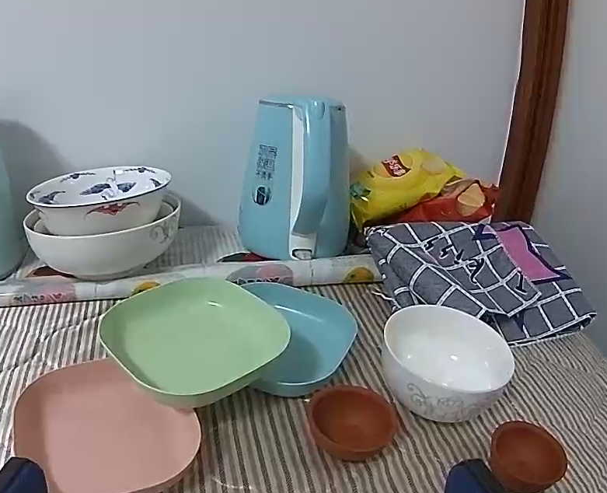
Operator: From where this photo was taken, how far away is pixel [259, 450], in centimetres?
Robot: roughly 34.9 centimetres
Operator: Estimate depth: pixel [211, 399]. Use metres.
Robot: roughly 0.330 metres
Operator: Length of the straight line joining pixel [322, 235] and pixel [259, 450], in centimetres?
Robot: roughly 30.8 centimetres
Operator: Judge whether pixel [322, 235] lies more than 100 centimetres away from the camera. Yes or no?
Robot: no
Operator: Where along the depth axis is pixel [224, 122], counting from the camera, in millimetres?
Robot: roughly 669 millimetres
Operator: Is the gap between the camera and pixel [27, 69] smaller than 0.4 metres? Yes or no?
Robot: no
